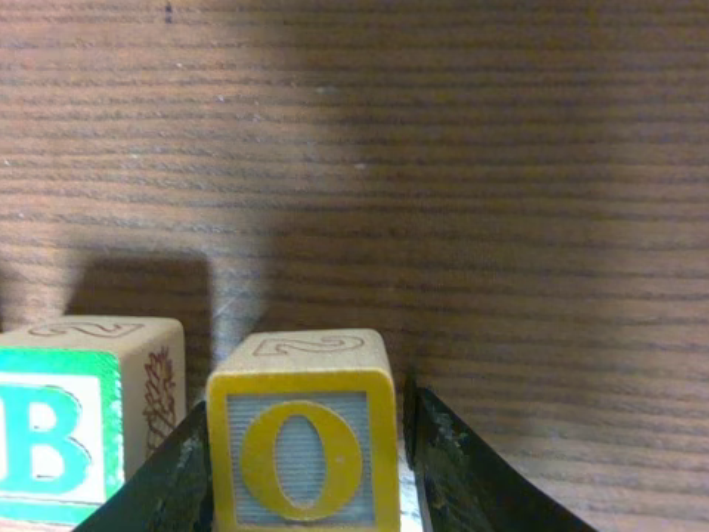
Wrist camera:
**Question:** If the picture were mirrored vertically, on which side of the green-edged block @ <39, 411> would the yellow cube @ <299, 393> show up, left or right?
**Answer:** Right.

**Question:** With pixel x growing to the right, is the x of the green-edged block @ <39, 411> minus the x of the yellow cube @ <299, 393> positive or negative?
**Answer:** Negative.

